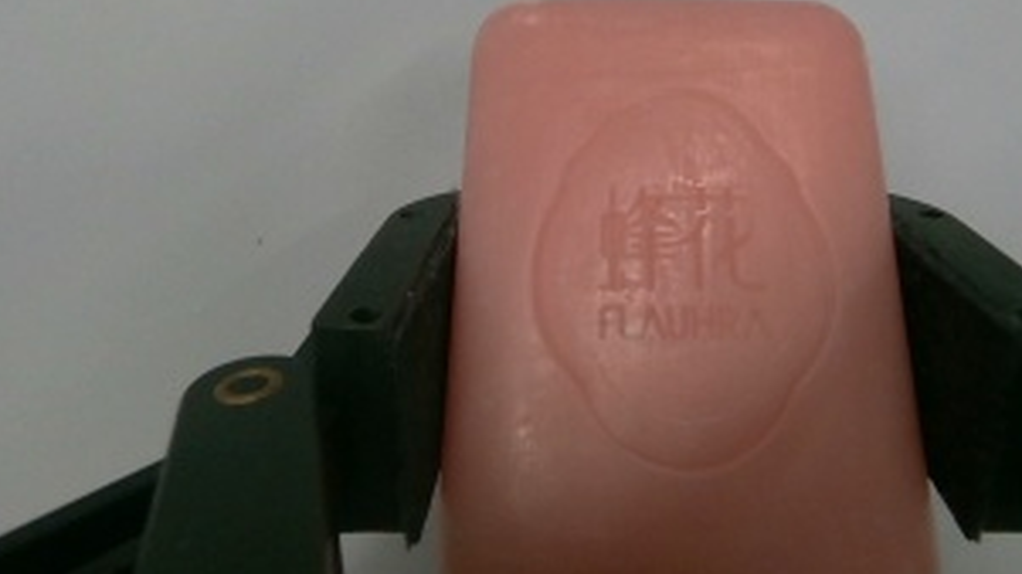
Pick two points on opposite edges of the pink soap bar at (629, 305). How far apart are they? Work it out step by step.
Physical size: about 4.7 cm
Opposite edges: (456, 305), (898, 305)
Apparent size = 898 - 456 = 442 px
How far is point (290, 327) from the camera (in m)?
0.115
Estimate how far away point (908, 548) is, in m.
0.070
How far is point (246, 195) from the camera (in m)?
0.123
